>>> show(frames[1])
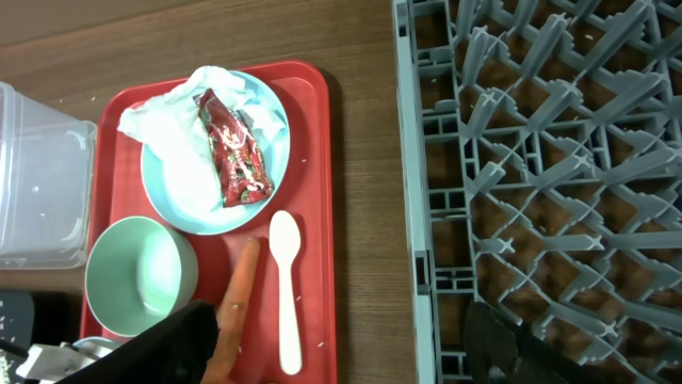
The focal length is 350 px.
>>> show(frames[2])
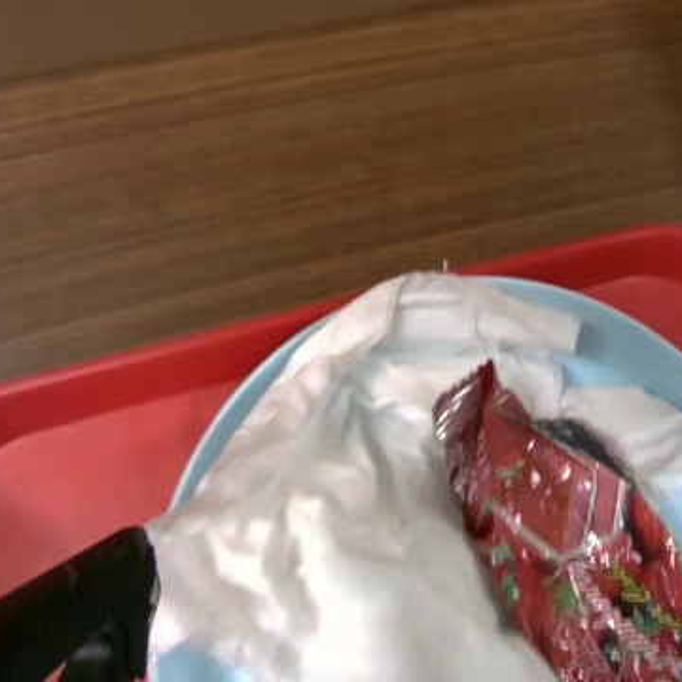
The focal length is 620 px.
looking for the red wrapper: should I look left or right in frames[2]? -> right
